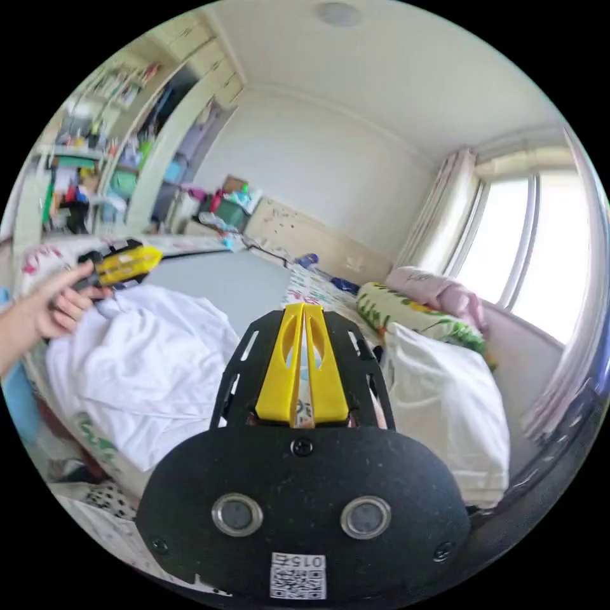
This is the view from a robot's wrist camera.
Distance of the surface at column 398, row 239 from the lens? Measure in meters. Tell me briefly.

Roughly 2.93m.

Is the surface at column 337, row 251 at less than 2m from the camera?

no

Where in the image do you see a light wooden headboard, and how far from the camera (in meters)?

column 305, row 239, 2.91m

Point to the green-and-white printed pillow.

column 413, row 314

